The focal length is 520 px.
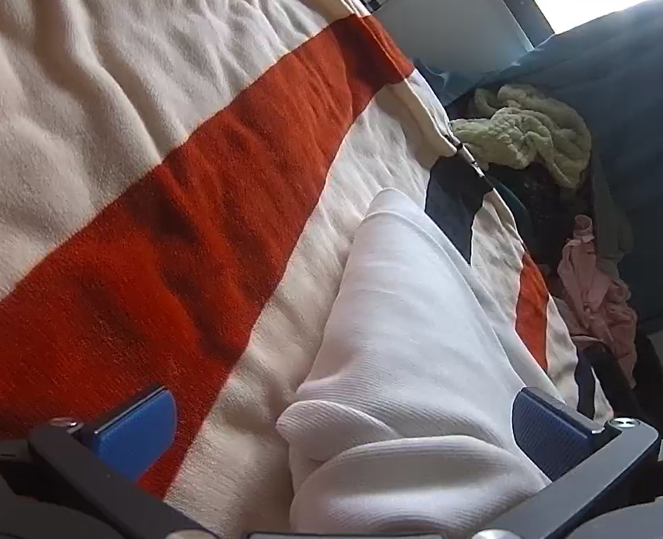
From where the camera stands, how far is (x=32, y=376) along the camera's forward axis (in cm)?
14.5

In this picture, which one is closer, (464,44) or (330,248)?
(330,248)

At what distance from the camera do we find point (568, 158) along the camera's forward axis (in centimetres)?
153.3

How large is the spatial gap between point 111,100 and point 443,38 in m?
1.69

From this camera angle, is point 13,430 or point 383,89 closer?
point 13,430

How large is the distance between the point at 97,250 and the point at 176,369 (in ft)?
0.18

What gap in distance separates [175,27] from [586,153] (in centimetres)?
163.0

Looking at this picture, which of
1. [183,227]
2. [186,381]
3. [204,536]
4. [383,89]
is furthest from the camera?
[383,89]

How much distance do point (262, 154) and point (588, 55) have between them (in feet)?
5.45

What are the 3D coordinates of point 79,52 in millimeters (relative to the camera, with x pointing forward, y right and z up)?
(209, -119, 101)

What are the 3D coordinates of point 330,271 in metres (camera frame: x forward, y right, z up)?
(0.323, 0.000, -0.002)

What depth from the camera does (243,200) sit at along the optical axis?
11.07 inches

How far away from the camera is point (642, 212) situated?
1.85 metres

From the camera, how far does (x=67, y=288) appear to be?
0.561ft

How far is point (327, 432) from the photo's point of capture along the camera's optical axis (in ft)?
0.56

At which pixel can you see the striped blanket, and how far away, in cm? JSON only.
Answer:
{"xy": [25, 128], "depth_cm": 17.7}

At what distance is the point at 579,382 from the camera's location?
766 mm

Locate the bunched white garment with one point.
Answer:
(411, 339)

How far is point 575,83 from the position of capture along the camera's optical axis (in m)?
1.59
